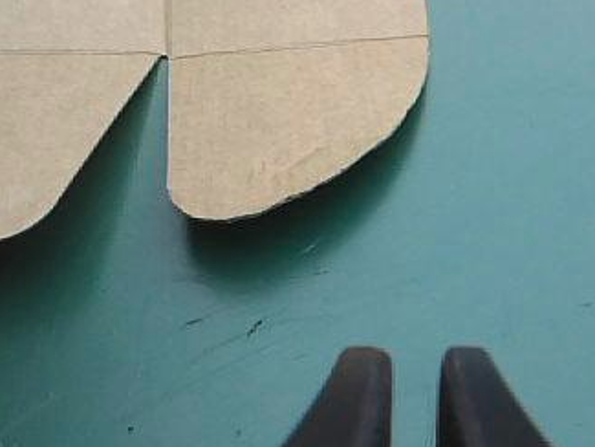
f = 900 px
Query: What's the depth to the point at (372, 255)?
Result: 284mm.
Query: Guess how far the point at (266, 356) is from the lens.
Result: Around 268mm.
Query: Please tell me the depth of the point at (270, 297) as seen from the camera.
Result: The point at (270, 297) sits about 278mm away.
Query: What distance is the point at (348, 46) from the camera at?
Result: I'd say 308mm.
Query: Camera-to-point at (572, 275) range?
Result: About 276mm from the camera.
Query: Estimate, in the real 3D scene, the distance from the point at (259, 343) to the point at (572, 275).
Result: roughly 98mm
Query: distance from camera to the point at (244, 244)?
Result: 289mm, roughly.
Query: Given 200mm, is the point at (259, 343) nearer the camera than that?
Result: No
